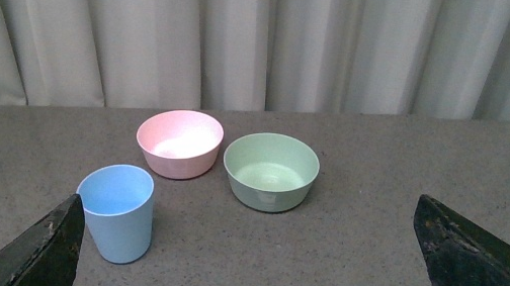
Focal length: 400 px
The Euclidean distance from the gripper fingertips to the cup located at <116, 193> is 36.8 centimetres.
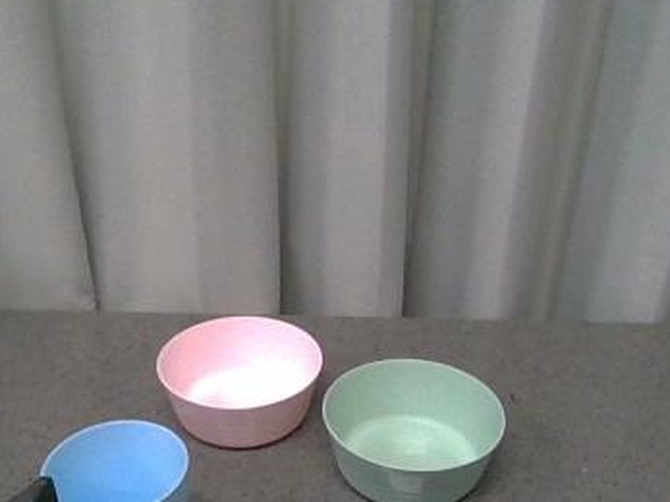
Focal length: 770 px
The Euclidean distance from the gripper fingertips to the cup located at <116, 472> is 37.0 centimetres.
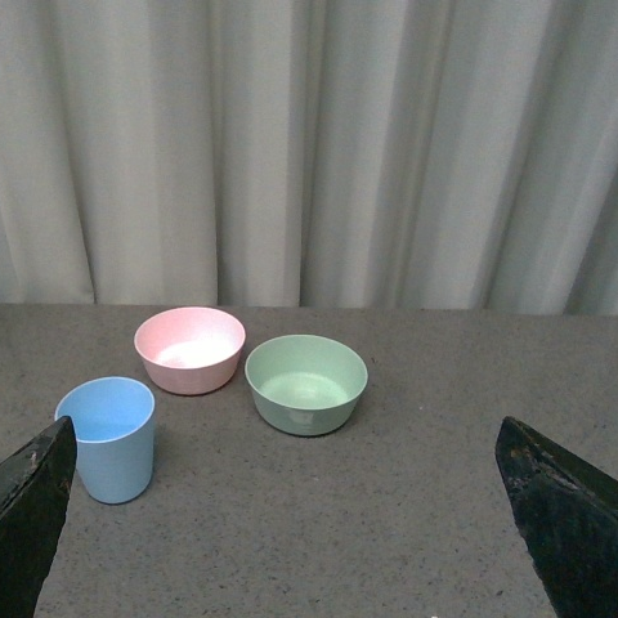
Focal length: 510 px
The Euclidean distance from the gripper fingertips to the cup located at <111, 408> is 36.8 centimetres.
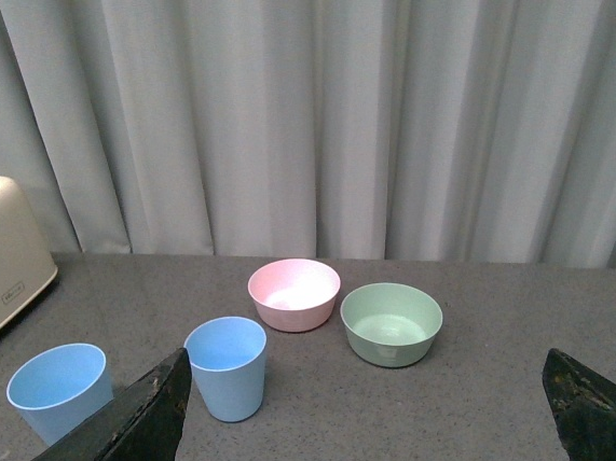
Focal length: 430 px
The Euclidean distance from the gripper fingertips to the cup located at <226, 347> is 36.9 centimetres.
